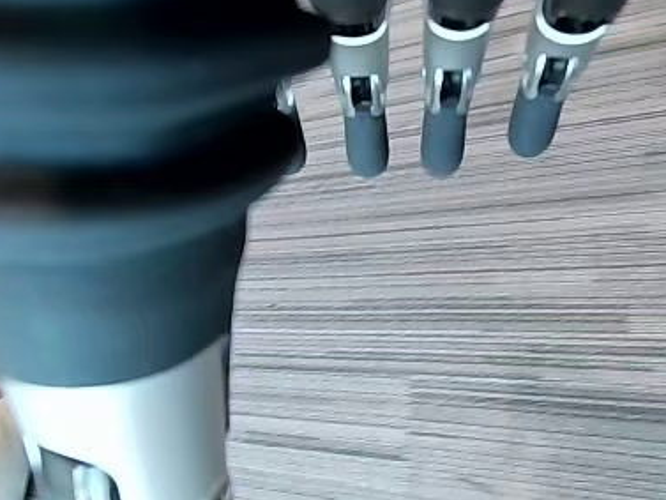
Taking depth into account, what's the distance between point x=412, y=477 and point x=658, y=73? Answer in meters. 0.525m
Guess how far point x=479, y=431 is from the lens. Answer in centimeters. 60.1cm
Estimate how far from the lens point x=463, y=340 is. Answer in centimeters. 63.8cm
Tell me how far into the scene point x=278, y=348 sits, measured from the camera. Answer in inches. 29.3in
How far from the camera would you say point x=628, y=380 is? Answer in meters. 0.553m
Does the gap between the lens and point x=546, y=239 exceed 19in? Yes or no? yes
